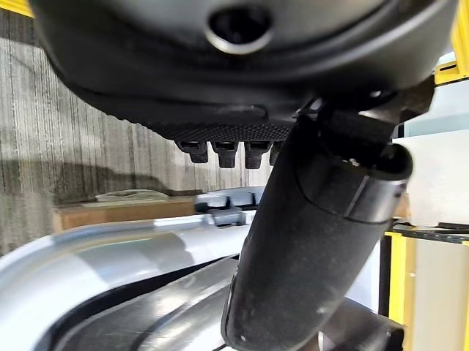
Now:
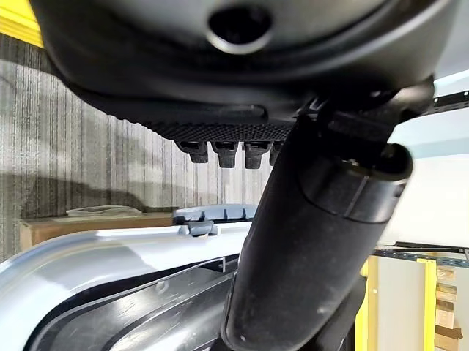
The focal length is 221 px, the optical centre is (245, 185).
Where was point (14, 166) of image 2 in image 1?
[40, 152]
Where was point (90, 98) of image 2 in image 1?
on the gripper
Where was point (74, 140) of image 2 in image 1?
[95, 123]
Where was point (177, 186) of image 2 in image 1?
[200, 169]
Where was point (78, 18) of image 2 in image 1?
on the gripper
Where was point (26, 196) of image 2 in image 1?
[55, 182]
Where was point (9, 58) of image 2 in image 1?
[25, 40]
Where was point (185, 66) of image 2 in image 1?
on the gripper
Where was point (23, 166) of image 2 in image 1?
[49, 152]
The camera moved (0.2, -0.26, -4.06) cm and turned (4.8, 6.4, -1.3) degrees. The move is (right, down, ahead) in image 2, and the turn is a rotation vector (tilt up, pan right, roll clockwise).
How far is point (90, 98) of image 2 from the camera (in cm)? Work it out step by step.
In image 1: it moves with the camera, so can't triangulate
Estimated depth: about 5.6 cm
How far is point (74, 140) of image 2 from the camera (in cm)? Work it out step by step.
In image 1: (95, 123)
Lens distortion: small
Without the rotation = (95, 123) rotated by (-4.8, -6.4, 1.3) degrees = (61, 134)
Disparity in x = 61 - 74 = -13 px
Pixels from centre = 61 - 245 = -184 px
Depth = (focal length * move right - pixels from centre * move ahead) / disparity = (221 * 0.2 - (-184) * (-4.06)) / (-13) = (44.2 - 747.04) / (-13) = -702.84 / (-13) = 54.1 cm
